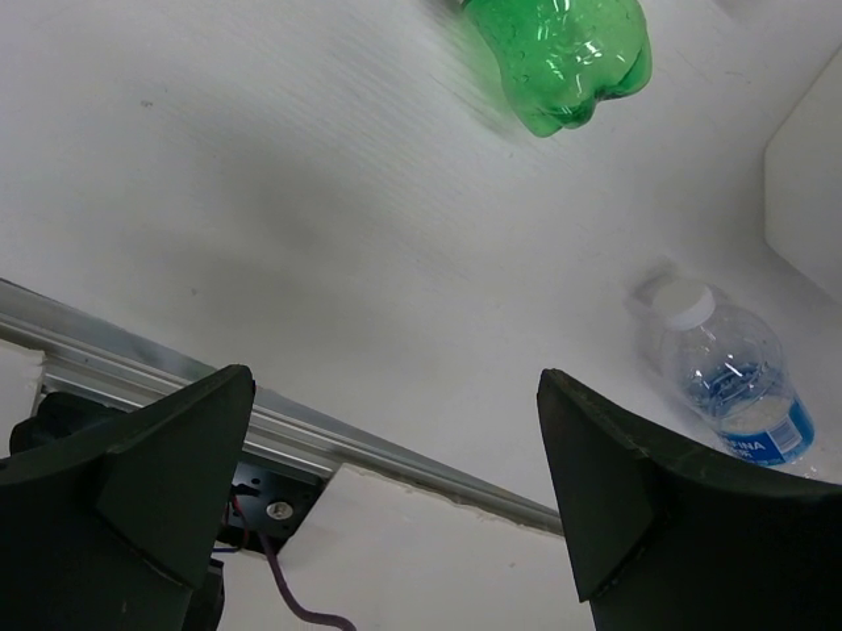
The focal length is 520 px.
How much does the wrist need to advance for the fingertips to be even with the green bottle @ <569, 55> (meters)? I'd say 0.131 m.
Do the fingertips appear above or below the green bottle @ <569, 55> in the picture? The fingertips appear below the green bottle @ <569, 55> in the picture.
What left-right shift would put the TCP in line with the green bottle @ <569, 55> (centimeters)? Approximately 6.8 cm to the right.
